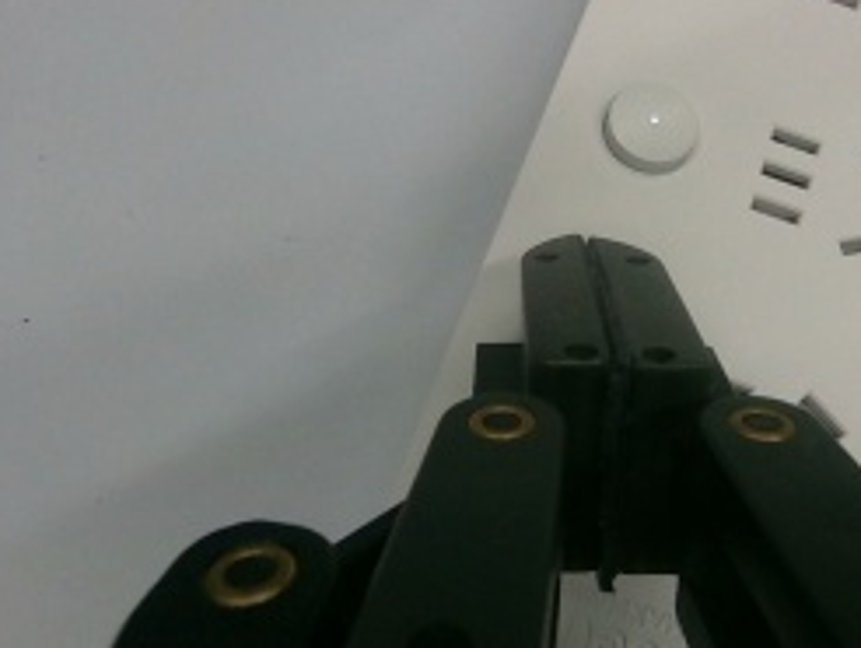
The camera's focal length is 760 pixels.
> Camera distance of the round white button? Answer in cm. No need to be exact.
Depth: 12 centimeters.
